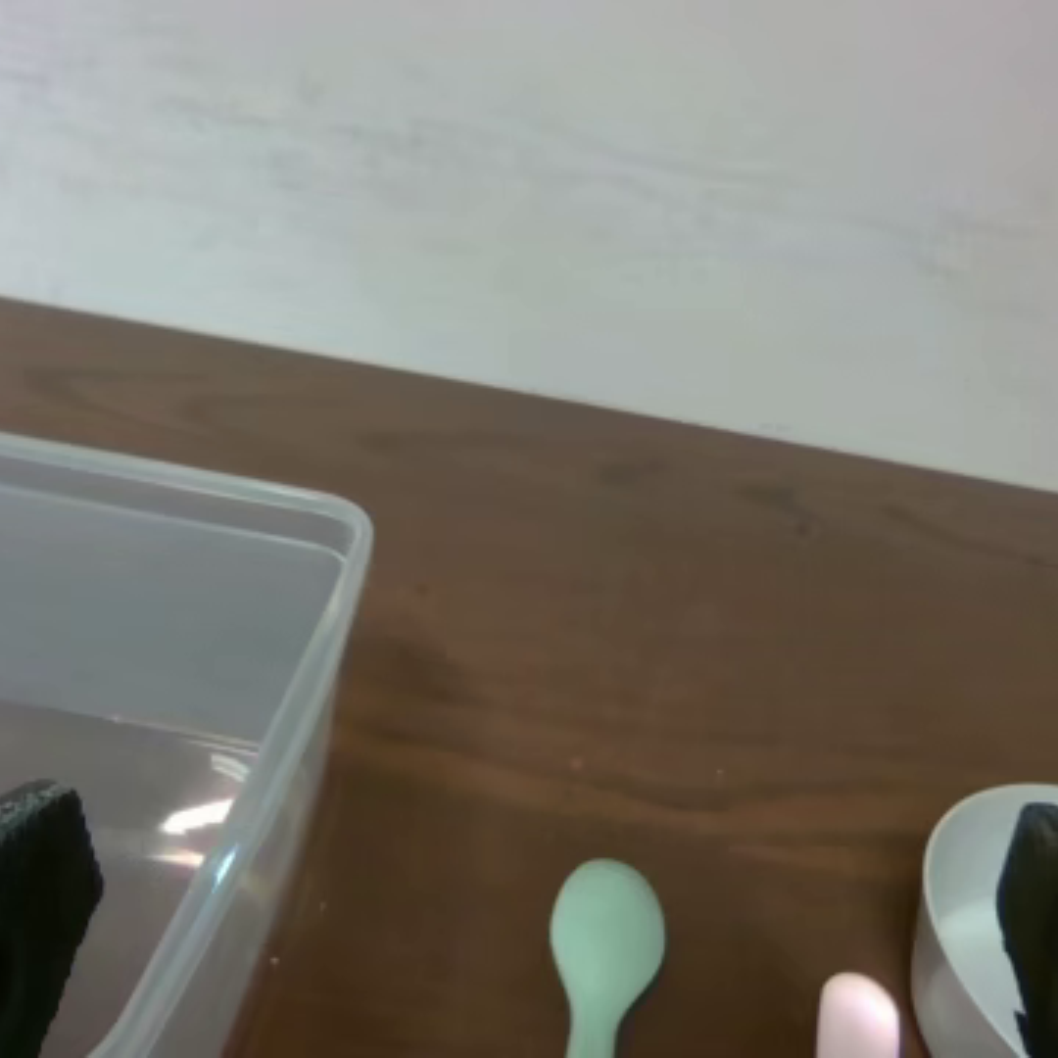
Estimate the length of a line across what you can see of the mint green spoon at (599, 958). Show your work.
True span ≈ 3.1 cm
Endpoints: (556, 958), (662, 958)
Span in the image = 662 - 556 = 106 px
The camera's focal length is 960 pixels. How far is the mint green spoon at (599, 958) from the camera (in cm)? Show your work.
Depth = focal length × true span / span in the image = 960 × 3.1 / 106 = 28.1 cm
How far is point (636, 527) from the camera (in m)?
0.495
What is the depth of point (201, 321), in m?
0.619
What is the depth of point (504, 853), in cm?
30.4
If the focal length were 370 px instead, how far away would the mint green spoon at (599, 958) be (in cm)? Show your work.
Depth = focal length × true span / span in the image = 370 × 3.1 / 106 = 10.8 cm
